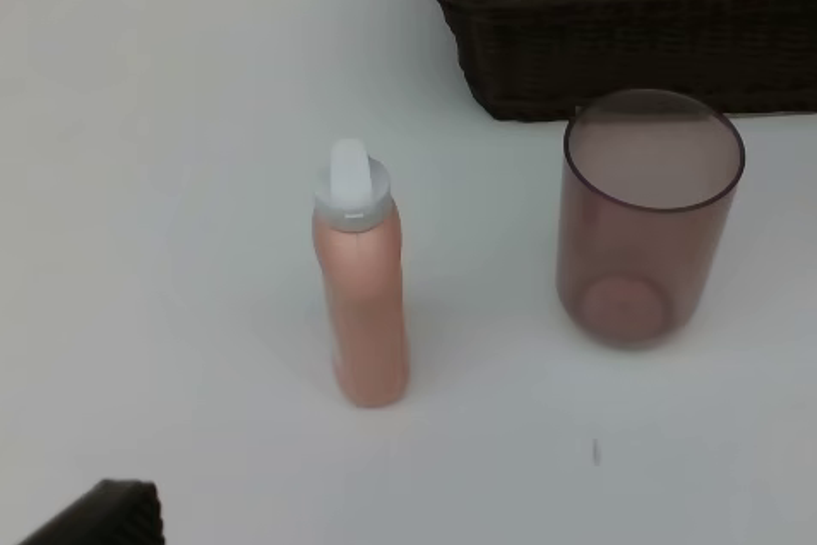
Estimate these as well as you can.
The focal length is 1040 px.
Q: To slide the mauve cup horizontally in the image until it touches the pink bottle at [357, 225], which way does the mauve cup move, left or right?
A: left
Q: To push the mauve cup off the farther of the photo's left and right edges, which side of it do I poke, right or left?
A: right
